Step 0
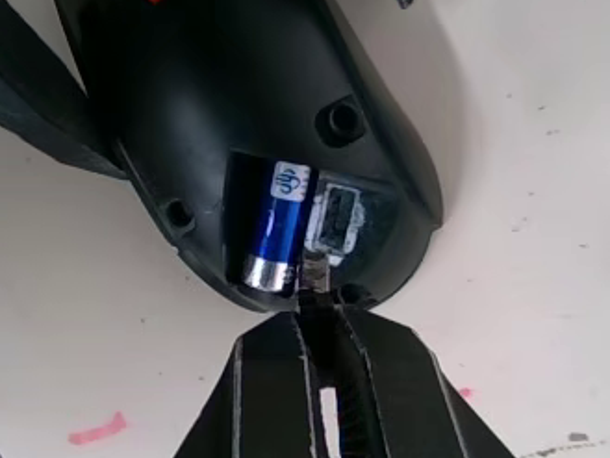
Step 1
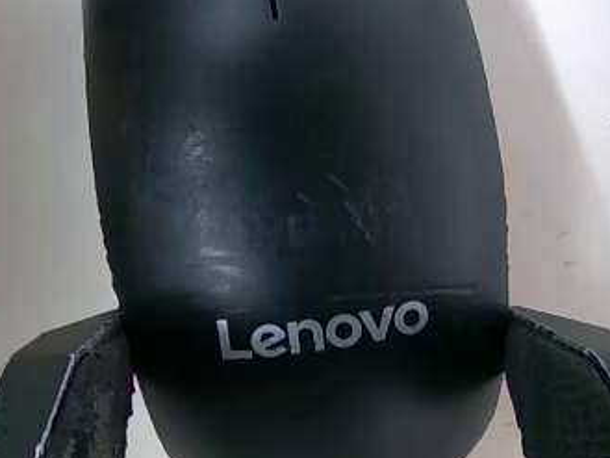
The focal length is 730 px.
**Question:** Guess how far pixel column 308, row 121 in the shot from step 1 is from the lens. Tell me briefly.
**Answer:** Approximately 0.091 m.

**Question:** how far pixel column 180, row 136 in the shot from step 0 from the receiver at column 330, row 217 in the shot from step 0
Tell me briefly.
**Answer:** Roughly 0.036 m in a straight line.

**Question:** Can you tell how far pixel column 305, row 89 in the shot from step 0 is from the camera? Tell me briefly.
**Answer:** Around 0.147 m.

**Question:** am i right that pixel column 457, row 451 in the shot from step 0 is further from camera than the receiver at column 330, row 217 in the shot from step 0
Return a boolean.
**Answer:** False

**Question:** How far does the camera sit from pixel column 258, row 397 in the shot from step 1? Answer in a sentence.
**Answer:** It's 0.085 m away.

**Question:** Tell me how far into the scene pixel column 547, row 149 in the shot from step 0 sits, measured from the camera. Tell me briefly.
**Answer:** Roughly 0.163 m from the viewpoint.

